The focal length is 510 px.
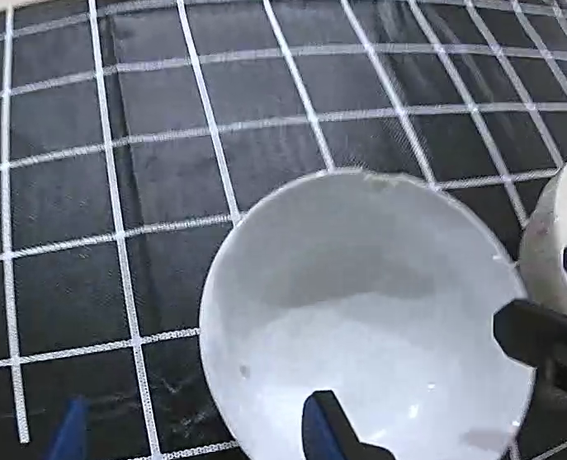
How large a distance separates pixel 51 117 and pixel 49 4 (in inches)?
3.59

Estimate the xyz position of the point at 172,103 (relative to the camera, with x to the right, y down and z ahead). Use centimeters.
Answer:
(-5.3, -6.3, 23.9)

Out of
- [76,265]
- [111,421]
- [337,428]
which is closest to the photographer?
[337,428]

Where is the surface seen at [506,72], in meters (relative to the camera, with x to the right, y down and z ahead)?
(0.150, -0.104, 0.300)

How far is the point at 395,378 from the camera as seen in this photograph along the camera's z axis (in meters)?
0.19

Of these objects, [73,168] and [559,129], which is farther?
[559,129]

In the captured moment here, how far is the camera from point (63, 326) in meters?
0.19

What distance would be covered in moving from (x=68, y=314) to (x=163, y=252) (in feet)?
0.15

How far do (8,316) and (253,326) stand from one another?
102 mm

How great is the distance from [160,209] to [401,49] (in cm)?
17.7

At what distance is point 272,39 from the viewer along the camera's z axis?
0.27 metres

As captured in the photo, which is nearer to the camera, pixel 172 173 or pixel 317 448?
pixel 317 448

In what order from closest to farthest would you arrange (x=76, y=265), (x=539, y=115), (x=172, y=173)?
(x=76, y=265) < (x=172, y=173) < (x=539, y=115)

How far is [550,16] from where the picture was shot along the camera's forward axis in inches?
13.67

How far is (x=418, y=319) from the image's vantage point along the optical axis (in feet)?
0.63

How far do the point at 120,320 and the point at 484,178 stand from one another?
0.20 meters

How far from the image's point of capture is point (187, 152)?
0.751 ft

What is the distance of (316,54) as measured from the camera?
0.27 metres

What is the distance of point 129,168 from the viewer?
220 millimetres

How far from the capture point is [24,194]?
206mm

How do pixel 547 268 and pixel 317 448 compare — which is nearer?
pixel 317 448

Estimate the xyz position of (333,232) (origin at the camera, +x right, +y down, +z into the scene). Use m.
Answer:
(0.018, 0.001, 0.178)
